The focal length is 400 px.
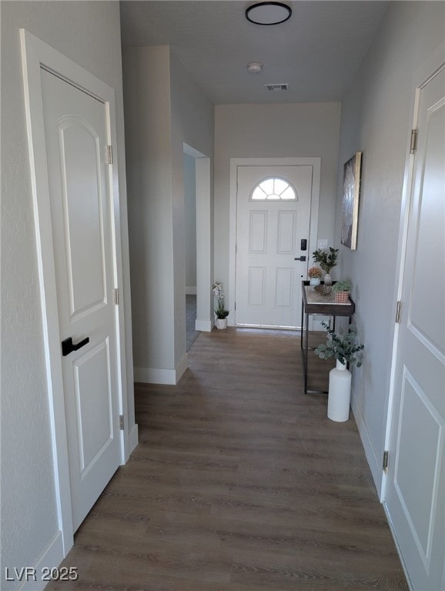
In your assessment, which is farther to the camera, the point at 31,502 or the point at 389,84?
the point at 389,84

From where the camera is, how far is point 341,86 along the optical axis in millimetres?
3992

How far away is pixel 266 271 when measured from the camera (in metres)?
5.13

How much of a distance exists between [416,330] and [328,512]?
1.08 meters

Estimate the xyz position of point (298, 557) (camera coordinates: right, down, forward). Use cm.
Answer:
(34, 117, 180)

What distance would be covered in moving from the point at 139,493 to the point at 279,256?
3.47 metres

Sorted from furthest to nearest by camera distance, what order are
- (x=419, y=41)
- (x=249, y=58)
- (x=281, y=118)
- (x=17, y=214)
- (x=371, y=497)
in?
(x=281, y=118), (x=249, y=58), (x=371, y=497), (x=419, y=41), (x=17, y=214)

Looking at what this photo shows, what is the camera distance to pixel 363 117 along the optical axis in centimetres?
311

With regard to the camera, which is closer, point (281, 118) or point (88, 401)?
point (88, 401)

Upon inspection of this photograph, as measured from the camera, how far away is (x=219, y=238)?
5160 millimetres

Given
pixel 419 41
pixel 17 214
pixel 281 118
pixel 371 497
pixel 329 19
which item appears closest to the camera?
pixel 17 214

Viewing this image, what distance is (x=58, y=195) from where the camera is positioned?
167cm

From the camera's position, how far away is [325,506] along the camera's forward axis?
212 cm

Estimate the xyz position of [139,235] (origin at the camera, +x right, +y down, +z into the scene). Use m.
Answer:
(-0.69, -0.51, 3.38)

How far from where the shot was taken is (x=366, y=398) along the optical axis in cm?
266

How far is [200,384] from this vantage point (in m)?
3.59

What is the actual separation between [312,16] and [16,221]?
7.43 ft

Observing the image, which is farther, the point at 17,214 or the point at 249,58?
the point at 249,58

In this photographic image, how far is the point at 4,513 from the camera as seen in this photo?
139 cm

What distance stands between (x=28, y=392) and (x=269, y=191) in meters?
4.03

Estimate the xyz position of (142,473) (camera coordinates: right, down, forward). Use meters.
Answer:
(-0.47, 1.05, 2.37)

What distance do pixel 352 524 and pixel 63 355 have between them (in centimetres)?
161

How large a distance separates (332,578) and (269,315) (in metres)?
3.66
